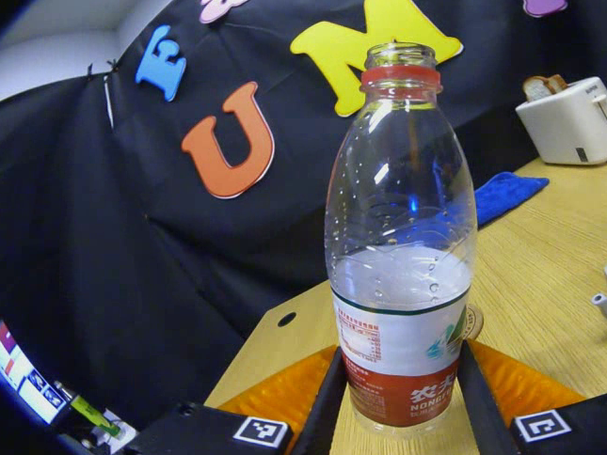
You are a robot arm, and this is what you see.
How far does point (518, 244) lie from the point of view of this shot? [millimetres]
314 mm.
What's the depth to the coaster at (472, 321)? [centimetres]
24.3 cm.
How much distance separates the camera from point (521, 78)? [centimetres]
42.4 cm.
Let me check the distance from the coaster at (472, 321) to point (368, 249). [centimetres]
22.2 cm.
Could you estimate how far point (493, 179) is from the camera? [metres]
0.506 m.
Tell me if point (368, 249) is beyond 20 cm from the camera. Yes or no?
No.
